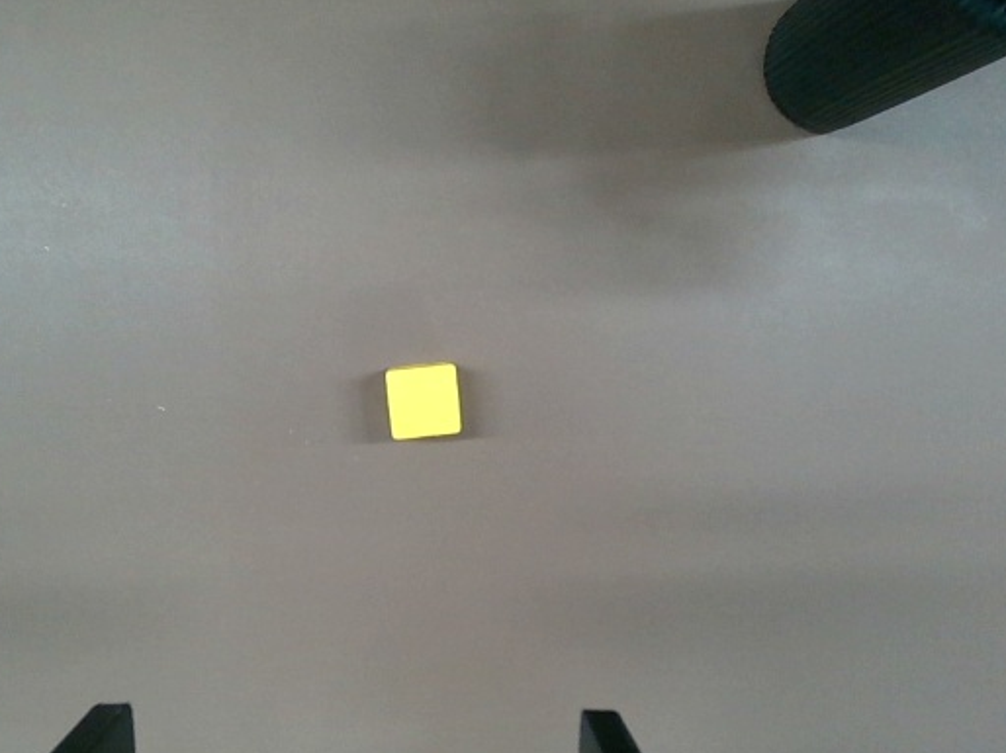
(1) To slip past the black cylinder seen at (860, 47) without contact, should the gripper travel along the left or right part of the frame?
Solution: Left.
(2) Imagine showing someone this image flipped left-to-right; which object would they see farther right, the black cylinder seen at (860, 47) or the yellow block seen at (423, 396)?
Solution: The yellow block.
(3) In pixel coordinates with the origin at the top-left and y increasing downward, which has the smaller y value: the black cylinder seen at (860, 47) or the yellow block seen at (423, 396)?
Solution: The black cylinder.
